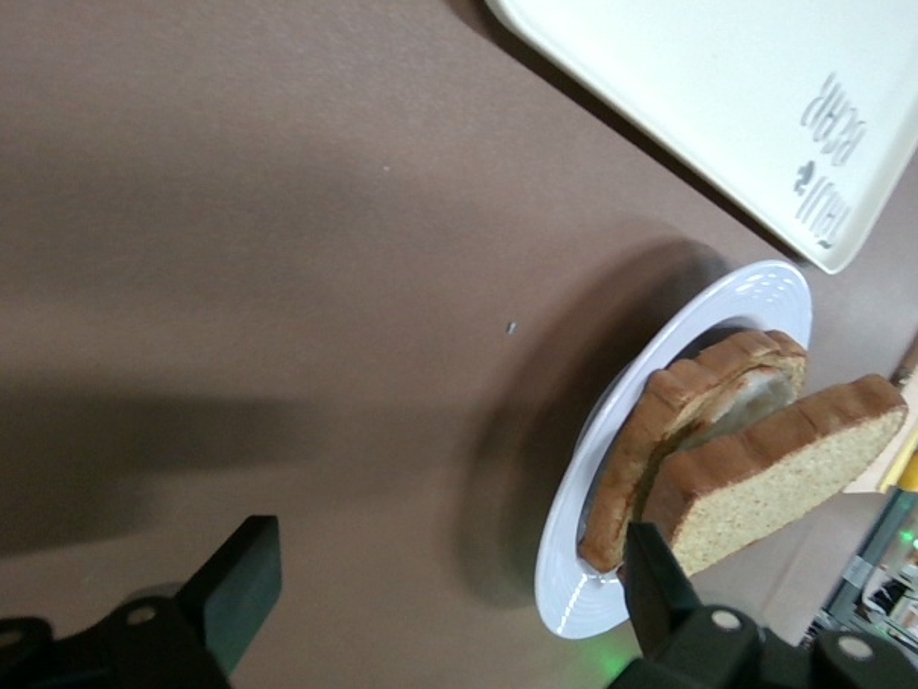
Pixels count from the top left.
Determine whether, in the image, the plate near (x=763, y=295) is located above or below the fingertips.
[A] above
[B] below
A

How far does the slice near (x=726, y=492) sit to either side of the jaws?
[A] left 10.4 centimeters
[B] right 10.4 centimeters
B

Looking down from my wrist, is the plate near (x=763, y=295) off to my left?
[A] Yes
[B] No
B

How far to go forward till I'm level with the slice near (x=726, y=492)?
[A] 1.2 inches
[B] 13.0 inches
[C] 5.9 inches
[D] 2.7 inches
D

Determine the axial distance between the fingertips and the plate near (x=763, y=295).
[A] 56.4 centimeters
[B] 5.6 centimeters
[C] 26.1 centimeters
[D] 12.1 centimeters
D

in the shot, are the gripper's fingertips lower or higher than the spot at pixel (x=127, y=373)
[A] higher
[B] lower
B

